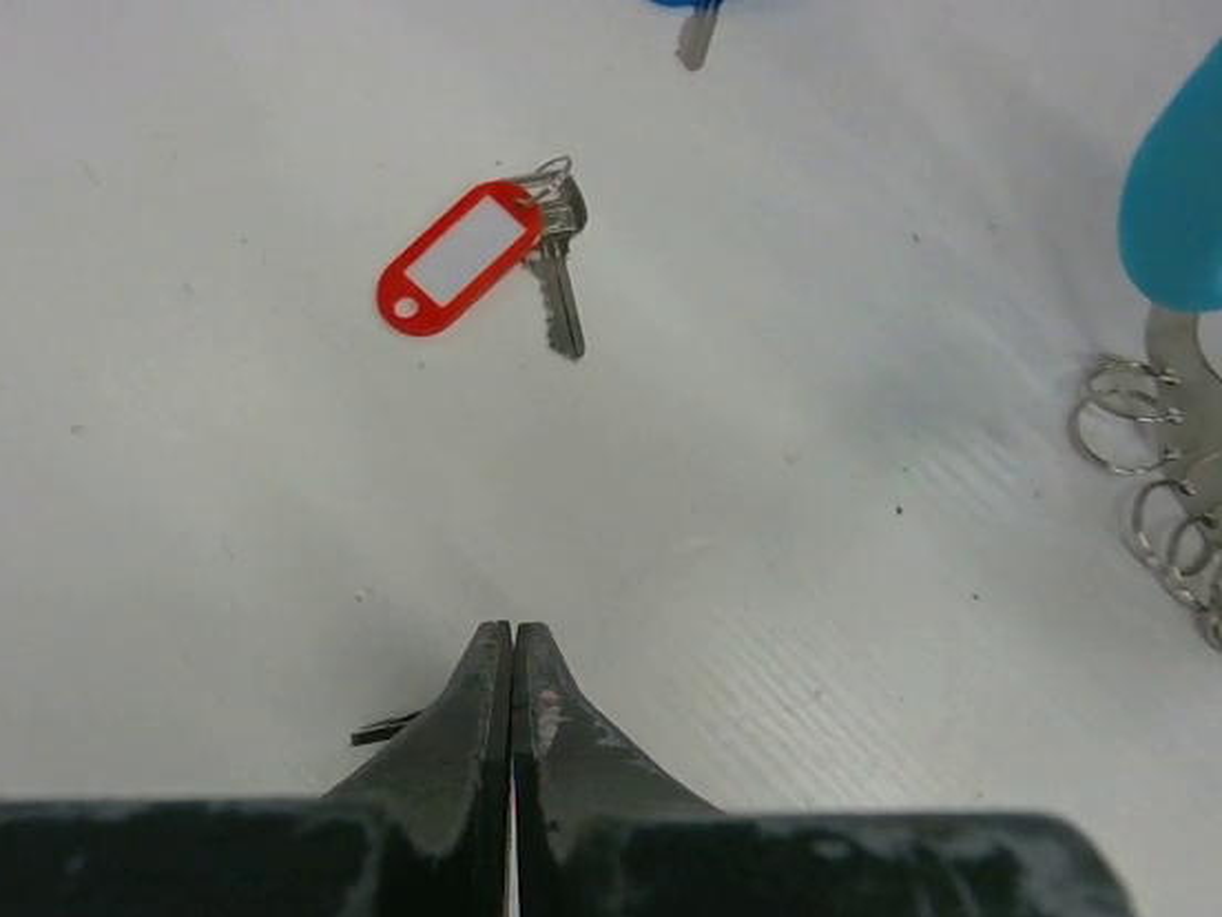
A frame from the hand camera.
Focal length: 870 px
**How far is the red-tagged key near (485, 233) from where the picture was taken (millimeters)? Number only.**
215

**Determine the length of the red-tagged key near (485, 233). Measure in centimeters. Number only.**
4.7

